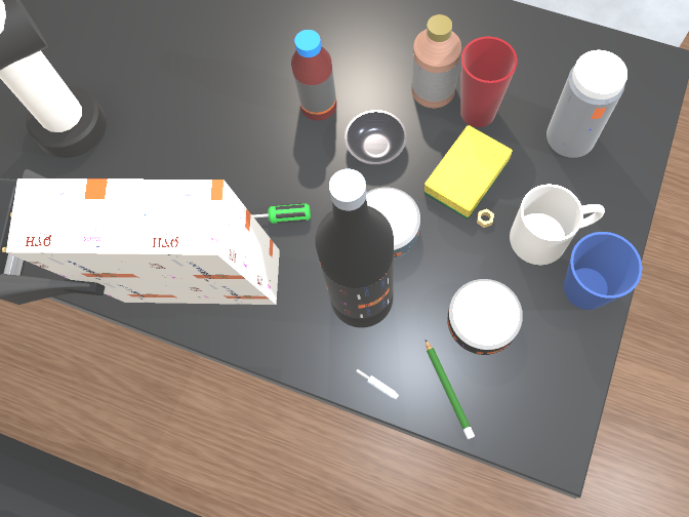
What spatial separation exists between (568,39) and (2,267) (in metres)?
0.766

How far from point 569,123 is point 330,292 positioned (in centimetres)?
35.7

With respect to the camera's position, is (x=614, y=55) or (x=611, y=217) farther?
(x=611, y=217)

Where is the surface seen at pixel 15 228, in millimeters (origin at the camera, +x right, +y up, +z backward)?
(-256, 24, -556)

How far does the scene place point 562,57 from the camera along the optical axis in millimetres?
949

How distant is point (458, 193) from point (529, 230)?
114 mm

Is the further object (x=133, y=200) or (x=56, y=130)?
(x=56, y=130)

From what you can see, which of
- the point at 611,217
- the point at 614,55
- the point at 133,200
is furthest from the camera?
the point at 611,217

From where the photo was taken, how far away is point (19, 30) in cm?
74.8

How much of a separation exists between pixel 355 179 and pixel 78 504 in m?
0.819

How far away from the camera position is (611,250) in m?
0.786

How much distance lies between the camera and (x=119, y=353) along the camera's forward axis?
1.823 m

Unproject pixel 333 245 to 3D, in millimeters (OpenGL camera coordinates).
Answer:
(-10, 12, -637)

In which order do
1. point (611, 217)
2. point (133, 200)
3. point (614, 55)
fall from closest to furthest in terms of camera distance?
point (133, 200) → point (614, 55) → point (611, 217)

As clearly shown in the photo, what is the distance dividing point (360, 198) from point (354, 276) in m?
0.116

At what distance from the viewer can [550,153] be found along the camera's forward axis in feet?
2.944

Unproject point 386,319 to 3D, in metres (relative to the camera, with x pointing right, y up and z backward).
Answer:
(0.050, -0.073, -0.832)

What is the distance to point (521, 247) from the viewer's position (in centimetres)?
82.6

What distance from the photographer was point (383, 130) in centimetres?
91.9

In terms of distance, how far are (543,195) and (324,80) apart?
0.303 m

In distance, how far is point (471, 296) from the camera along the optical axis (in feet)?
2.619

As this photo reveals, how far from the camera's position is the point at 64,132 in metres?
0.911
